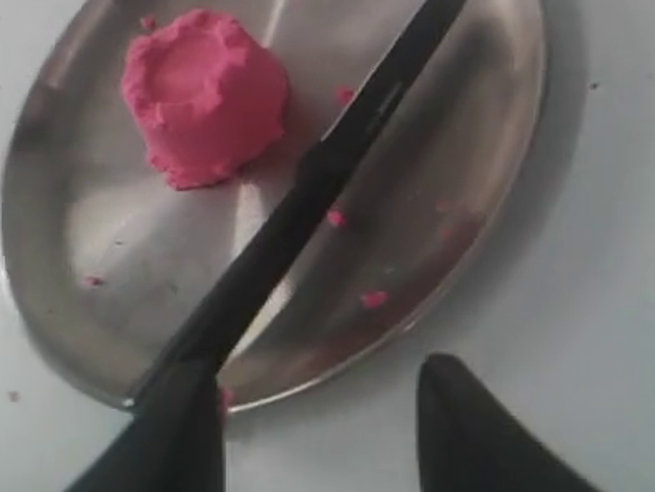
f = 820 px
breadth of the dough	7 cm
viewer distance to the dough	33 cm
Euclidean distance the knife seen at column 336, row 172 to the dough seen at column 205, row 97	6 cm
